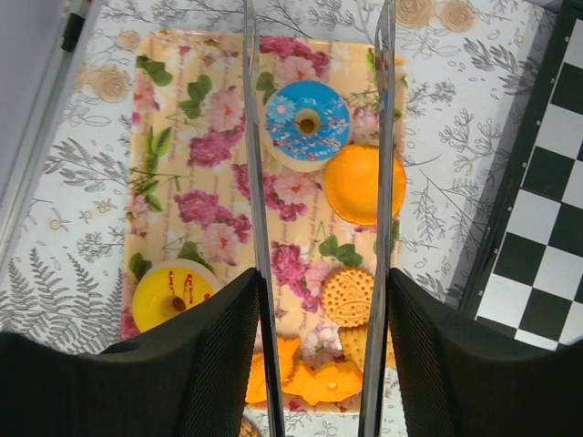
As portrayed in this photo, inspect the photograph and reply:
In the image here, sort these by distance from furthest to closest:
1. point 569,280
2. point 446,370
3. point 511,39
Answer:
point 511,39
point 569,280
point 446,370

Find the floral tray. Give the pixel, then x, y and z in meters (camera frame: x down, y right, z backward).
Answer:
(208,117), at (-0.081, -0.066, -0.324)

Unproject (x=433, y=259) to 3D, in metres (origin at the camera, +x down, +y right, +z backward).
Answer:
(0.035, 0.119, -0.317)

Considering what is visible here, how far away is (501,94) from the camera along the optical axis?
1.022ft

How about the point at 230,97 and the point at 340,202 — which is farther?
the point at 230,97

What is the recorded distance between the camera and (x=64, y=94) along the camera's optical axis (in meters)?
0.339

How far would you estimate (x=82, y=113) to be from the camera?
1.099 feet

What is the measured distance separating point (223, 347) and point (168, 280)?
8.57 inches

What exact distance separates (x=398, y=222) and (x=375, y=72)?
0.123 m

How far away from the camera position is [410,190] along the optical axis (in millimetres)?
318

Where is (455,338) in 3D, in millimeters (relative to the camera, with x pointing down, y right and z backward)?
(24, 33, -75)

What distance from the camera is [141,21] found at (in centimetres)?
32.9

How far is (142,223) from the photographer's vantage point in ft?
1.071

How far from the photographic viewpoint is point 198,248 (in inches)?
12.83

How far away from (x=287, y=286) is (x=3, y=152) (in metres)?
0.262

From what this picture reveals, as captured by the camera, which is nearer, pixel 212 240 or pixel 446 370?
pixel 446 370

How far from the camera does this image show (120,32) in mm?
330

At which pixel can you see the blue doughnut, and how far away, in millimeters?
(308,123), 293 millimeters

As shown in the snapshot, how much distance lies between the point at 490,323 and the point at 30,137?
1.339ft
